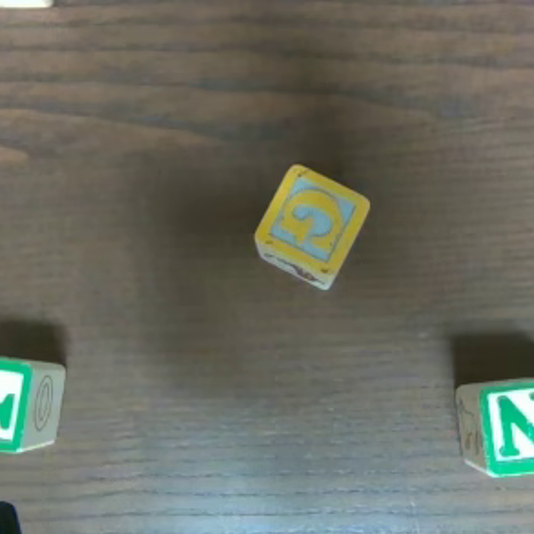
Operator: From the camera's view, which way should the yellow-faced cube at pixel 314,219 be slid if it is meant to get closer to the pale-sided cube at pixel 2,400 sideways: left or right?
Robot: left
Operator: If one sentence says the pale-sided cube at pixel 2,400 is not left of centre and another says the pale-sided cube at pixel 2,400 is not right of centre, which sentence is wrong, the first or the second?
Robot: the first
